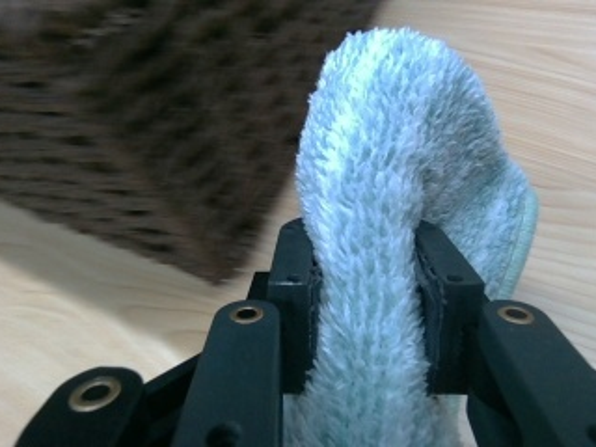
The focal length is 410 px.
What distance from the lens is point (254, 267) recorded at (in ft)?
0.616

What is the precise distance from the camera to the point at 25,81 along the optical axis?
11.0cm

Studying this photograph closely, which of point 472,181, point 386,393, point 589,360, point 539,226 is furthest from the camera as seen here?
point 539,226

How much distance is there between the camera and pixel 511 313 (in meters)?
0.070

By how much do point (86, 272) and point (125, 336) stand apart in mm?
43

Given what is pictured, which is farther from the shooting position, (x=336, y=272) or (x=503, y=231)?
(x=503, y=231)

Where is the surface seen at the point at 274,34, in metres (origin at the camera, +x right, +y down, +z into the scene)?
(-0.009, -0.076, 0.164)

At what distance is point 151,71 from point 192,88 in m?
0.017

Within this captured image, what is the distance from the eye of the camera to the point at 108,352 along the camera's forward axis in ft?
0.594

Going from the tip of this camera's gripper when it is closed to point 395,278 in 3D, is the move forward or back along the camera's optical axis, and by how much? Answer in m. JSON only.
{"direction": "back", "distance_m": 0.035}

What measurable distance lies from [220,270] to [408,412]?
0.395 feet

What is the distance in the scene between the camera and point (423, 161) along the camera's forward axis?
84 millimetres

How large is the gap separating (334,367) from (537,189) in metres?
0.154

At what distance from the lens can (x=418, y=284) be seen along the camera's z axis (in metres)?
0.080

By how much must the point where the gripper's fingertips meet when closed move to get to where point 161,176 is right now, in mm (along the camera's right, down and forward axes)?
(-60, -22, 23)

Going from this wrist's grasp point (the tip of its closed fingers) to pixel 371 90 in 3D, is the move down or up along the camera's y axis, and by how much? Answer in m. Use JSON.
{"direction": "up", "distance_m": 0.033}

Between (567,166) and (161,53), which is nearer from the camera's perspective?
(161,53)

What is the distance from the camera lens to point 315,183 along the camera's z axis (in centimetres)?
8.0

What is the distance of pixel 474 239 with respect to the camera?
0.383ft

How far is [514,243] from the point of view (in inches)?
4.92

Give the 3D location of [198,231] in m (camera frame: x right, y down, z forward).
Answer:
(-0.038, 0.003, 0.159)

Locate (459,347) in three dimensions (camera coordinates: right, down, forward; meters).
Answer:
(0.030, 0.023, 0.073)

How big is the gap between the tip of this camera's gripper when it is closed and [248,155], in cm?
8.0

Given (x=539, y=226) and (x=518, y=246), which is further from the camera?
(x=539, y=226)

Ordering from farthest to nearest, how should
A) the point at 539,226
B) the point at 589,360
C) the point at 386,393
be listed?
1. the point at 539,226
2. the point at 589,360
3. the point at 386,393

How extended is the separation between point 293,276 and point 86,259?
169 millimetres

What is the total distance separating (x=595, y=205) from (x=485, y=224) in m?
0.091
